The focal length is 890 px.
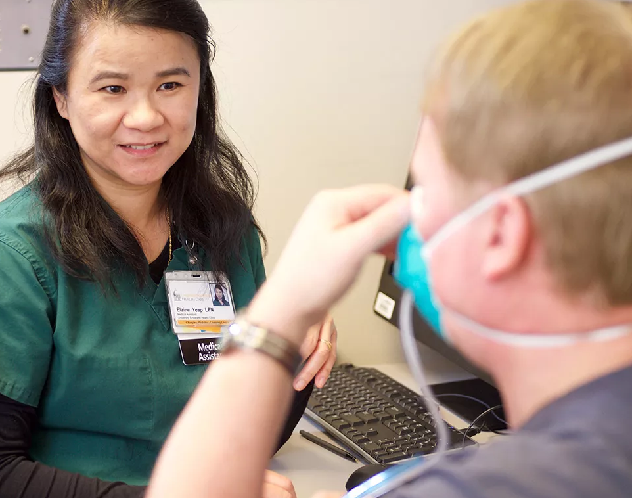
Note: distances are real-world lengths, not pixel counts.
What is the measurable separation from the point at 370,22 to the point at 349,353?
0.80m

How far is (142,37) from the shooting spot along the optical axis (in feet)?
4.64

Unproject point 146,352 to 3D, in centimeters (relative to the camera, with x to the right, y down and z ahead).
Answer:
(-27, 17, 144)

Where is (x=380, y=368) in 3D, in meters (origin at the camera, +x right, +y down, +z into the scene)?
(0.16, 0.29, 2.16)

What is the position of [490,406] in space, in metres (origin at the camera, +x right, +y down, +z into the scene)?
(0.36, 0.33, 1.84)

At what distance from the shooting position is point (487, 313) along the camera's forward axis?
67 cm

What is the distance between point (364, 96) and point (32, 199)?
91cm

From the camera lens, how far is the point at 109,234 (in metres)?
1.45

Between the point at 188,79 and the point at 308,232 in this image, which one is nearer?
the point at 308,232

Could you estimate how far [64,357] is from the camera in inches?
53.1

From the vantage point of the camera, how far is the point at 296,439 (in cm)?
176

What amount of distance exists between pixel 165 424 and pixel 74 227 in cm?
35

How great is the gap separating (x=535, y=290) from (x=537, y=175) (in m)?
0.09

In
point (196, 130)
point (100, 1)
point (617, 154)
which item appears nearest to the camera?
point (617, 154)

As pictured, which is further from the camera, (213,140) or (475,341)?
(213,140)

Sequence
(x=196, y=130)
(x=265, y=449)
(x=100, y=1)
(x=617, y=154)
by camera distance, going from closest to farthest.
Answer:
(x=617, y=154) → (x=265, y=449) → (x=100, y=1) → (x=196, y=130)

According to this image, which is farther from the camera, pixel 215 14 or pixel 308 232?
pixel 215 14

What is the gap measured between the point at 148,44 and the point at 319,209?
73 centimetres

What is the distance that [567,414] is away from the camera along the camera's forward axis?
0.63 meters

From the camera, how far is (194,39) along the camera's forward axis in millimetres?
1505

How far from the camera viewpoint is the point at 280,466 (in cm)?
165

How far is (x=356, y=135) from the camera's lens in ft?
6.94

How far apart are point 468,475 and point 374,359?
163cm
